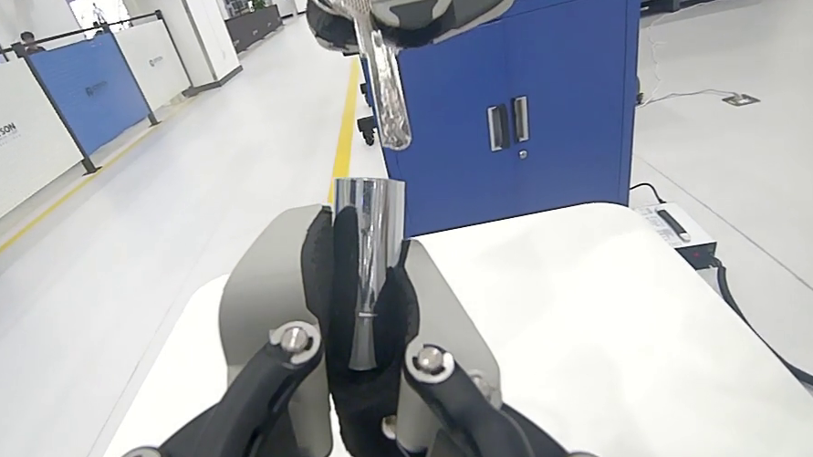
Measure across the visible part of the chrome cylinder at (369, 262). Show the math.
Physical span ~ 4.6 cm
Edge pixels: (369, 177), (369, 366)
Apparent span = 366 - 177 = 189 px
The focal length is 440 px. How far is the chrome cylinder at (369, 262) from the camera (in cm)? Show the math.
Depth = focal length * physical span / apparent span = 440 * 4.6 / 189 = 10.7 cm
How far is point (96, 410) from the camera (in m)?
1.366
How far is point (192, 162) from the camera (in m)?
3.390
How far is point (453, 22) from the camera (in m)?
0.110
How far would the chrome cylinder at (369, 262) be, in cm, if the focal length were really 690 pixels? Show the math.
Depth = focal length * physical span / apparent span = 690 * 4.6 / 189 = 16.8 cm
